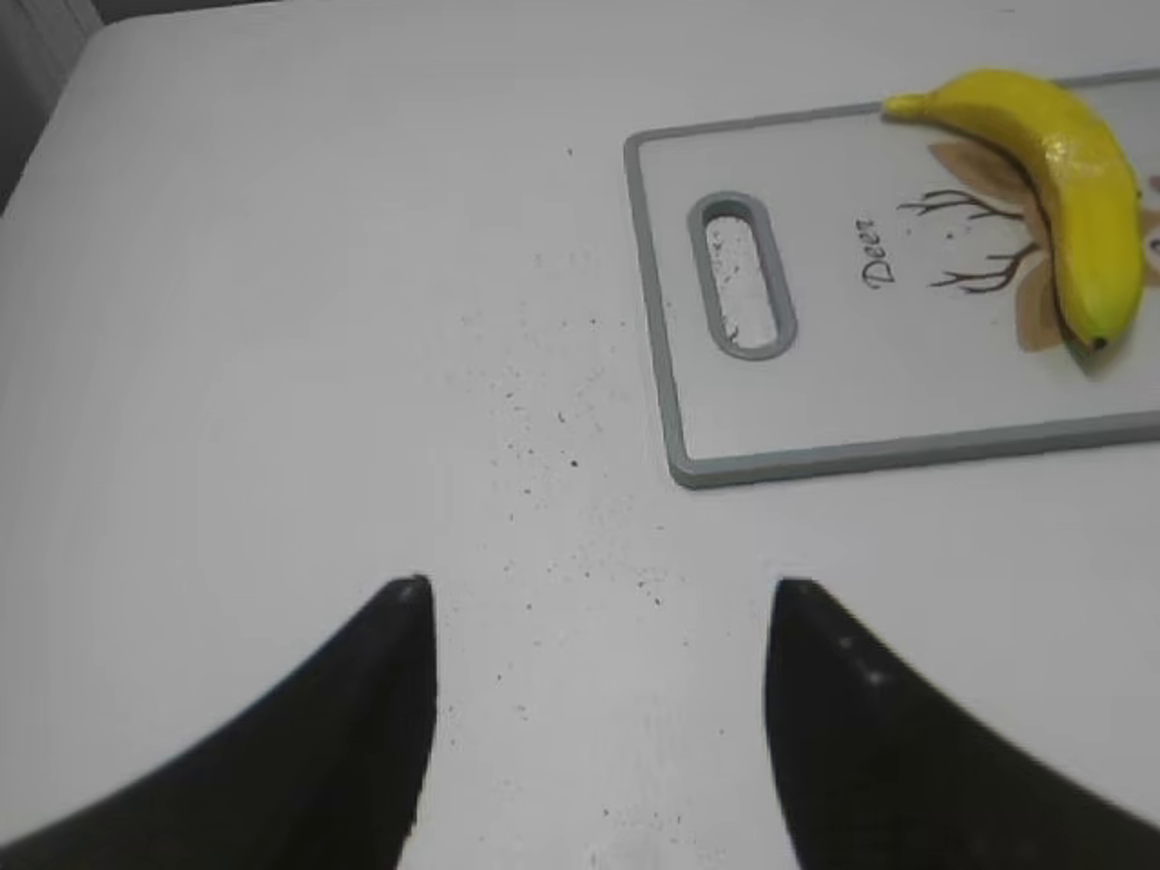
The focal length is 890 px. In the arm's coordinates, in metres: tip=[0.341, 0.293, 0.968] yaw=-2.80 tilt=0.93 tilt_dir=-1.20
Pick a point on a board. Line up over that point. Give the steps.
Board: pixel (814, 399)
Going straight down, the gripper lands at: (616, 850)
Gap right in the picture ≈ 0.088 m
Gap up in the picture ≈ 0.177 m
Picture right, in the arm's axes = (cos(yaw), sin(yaw)) = (cos(-2.80), sin(-2.80)) = (-0.942, -0.335)
Picture up, in the arm's axes = (-sin(yaw), cos(yaw)) = (0.335, -0.942)
Move = gap right × picture right + gap up × picture up = 0.088 × (-0.942, -0.335) + 0.177 × (0.335, -0.942) = (-0.024, -0.196) m
Goal = tip + move = (0.341, 0.293) + (-0.024, -0.196) = (0.317, 0.097) m
Length of the move = √((-0.024)² + (-0.196)²) = 0.197 m
Lined up to begin with (within 0.02 m)? 0.197 ≥ 0.02, so no
